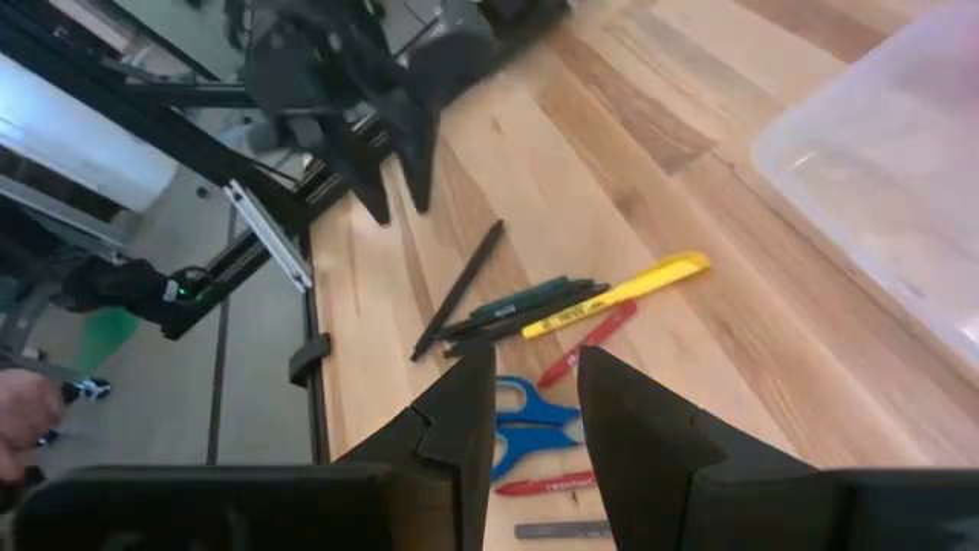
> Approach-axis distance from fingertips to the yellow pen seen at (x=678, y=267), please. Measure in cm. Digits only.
21.0
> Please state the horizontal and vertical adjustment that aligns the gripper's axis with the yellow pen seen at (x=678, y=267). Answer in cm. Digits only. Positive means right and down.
11.2, 5.1
